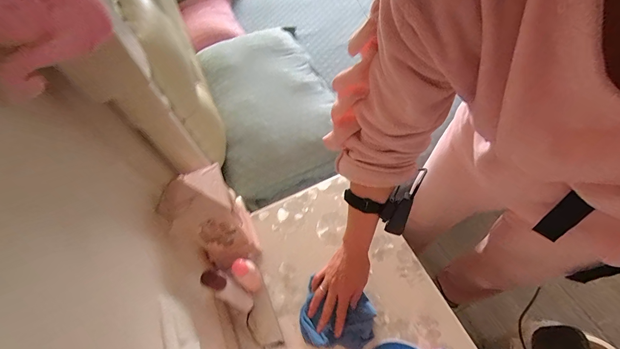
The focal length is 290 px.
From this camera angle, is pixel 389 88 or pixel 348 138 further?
pixel 348 138

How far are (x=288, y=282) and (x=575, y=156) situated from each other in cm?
50.6

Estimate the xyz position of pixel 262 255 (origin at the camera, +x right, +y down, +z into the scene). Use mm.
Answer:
(-105, 177, 628)

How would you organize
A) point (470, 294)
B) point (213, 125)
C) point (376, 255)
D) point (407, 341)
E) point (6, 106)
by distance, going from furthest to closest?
1. point (470, 294)
2. point (213, 125)
3. point (376, 255)
4. point (407, 341)
5. point (6, 106)

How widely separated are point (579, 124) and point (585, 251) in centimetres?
36.8

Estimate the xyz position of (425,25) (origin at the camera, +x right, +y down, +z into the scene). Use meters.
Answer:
(0.092, -0.119, 0.229)

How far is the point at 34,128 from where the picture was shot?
322mm

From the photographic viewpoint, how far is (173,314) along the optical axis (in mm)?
365

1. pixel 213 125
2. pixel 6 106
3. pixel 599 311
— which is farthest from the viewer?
pixel 599 311

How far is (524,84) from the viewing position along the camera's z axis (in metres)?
0.229

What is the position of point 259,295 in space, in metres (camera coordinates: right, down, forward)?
(-0.102, 0.245, 0.580)

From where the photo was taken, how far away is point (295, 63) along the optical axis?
1006 mm

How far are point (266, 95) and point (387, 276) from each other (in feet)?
2.070

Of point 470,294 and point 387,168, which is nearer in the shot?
point 387,168

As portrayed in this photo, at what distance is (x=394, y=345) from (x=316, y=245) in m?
0.238

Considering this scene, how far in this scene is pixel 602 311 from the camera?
3.459ft

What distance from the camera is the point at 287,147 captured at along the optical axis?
31.60 inches

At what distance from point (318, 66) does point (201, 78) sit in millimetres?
515

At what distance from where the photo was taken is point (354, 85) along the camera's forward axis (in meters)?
0.382

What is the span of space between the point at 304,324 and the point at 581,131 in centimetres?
50.3

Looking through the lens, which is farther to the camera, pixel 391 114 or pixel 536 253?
pixel 536 253

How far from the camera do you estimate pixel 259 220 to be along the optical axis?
2.197 feet

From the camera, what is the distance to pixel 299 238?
2.149 ft
